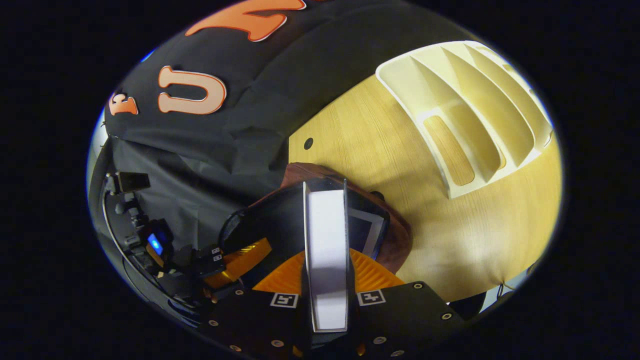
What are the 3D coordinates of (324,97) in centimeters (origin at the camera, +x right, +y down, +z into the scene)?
(1.2, -35.1, 50.7)

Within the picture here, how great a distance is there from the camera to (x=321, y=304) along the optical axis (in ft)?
0.297

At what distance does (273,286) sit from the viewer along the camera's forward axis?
0.075 meters

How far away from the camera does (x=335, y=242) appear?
0.109 meters

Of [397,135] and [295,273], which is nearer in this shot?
[295,273]

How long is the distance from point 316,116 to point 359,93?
223 millimetres

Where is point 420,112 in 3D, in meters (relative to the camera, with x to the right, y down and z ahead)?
(0.225, -0.181, 0.279)

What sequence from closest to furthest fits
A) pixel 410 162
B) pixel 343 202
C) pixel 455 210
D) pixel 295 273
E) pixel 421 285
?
pixel 421 285 → pixel 295 273 → pixel 343 202 → pixel 455 210 → pixel 410 162

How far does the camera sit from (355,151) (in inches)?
17.89

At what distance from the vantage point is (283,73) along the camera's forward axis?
36.0cm

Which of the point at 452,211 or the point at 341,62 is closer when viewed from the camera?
the point at 452,211

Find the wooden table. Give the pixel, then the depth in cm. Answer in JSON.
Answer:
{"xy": [450, 240], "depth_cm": 23.3}

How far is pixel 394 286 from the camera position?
0.207 feet

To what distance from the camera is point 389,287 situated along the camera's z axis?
0.063 m

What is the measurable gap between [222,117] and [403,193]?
0.680 meters

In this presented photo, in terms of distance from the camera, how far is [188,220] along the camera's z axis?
0.732m

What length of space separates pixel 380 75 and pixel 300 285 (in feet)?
1.032

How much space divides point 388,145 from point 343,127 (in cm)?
19.1

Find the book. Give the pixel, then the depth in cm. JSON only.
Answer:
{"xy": [327, 250], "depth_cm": 10.8}

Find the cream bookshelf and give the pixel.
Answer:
(475, 110)
